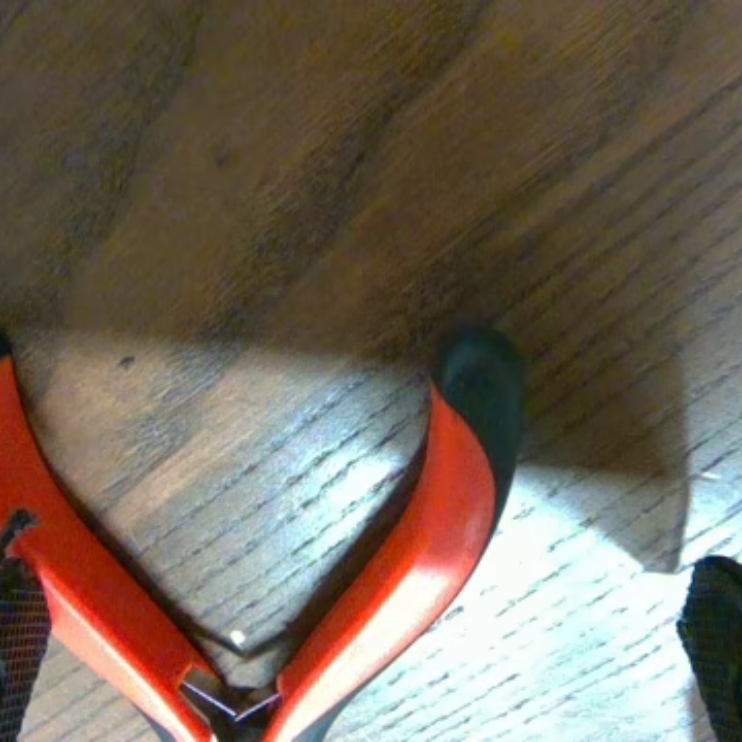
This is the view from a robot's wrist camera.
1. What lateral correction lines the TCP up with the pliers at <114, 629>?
Left by 1.5 in.
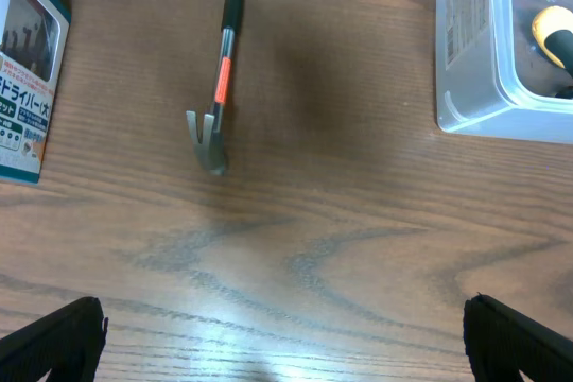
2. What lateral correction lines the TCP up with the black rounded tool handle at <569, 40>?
Right by 8.3 in.
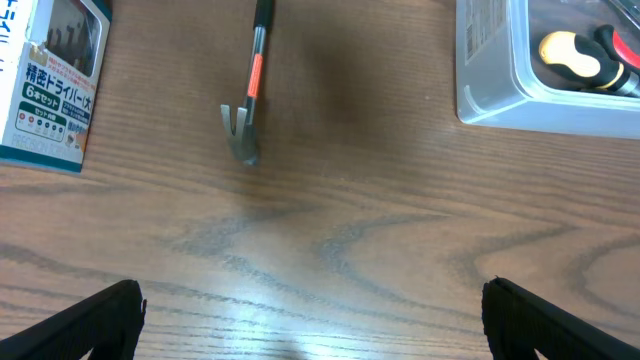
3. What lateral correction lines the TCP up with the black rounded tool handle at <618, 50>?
Right by 10.0 in.
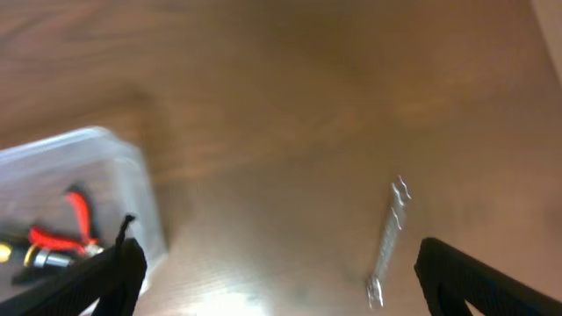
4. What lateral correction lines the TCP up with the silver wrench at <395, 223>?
Right by 6.6 in.
